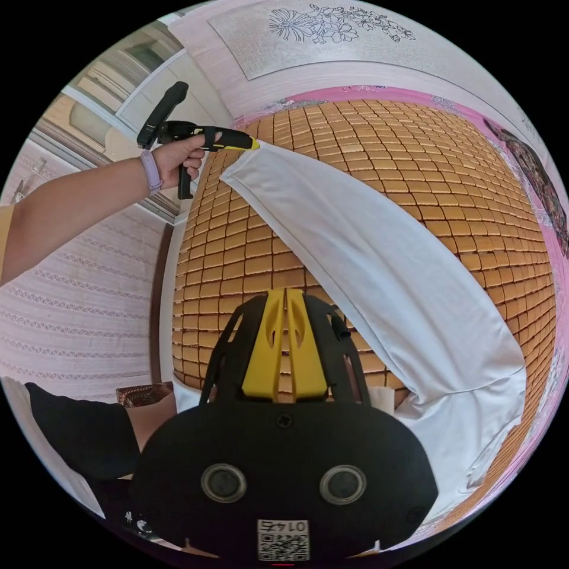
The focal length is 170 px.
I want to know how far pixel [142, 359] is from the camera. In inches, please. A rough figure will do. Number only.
35

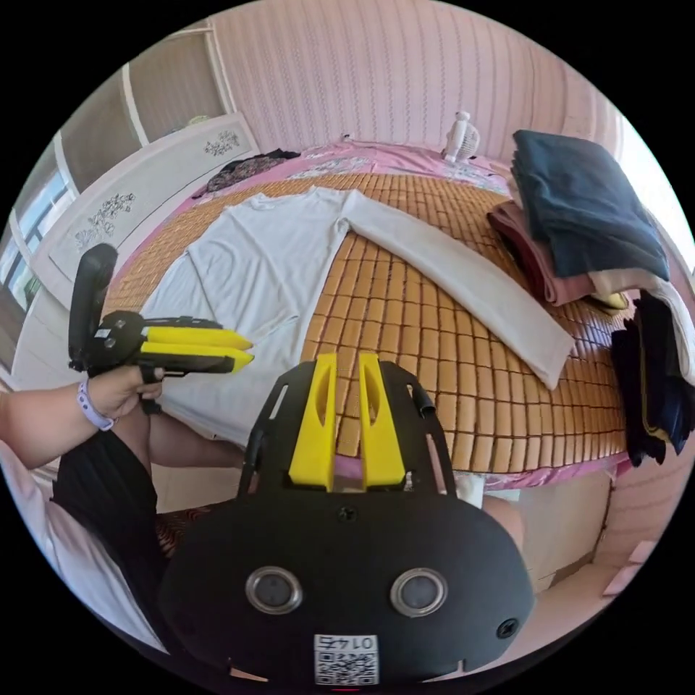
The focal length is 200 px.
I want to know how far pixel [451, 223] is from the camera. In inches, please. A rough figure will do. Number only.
14

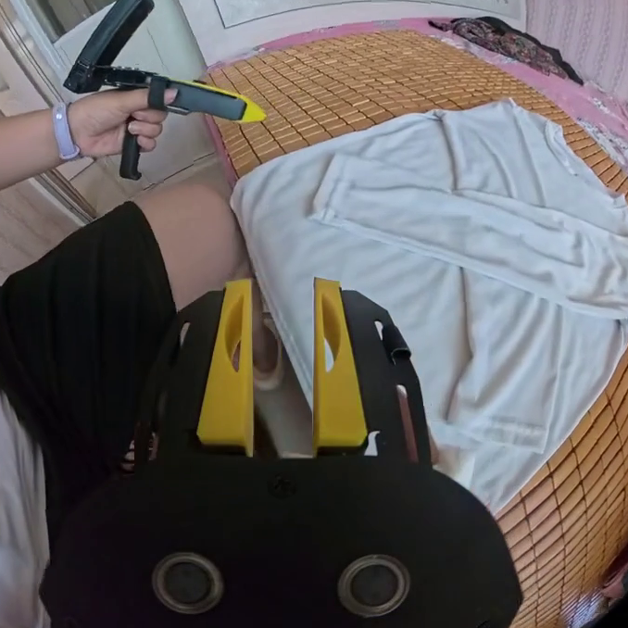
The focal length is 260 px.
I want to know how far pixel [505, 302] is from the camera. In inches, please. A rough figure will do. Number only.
8

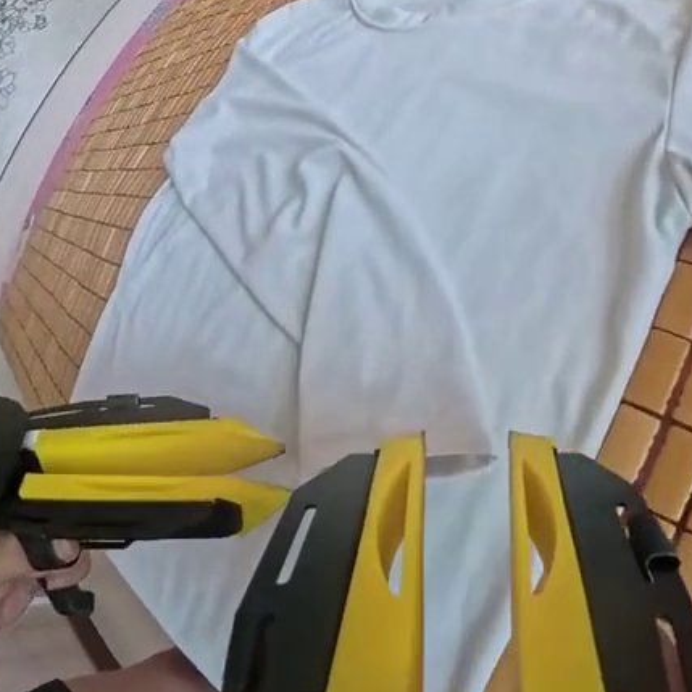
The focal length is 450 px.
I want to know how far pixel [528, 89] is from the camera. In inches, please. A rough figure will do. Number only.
10

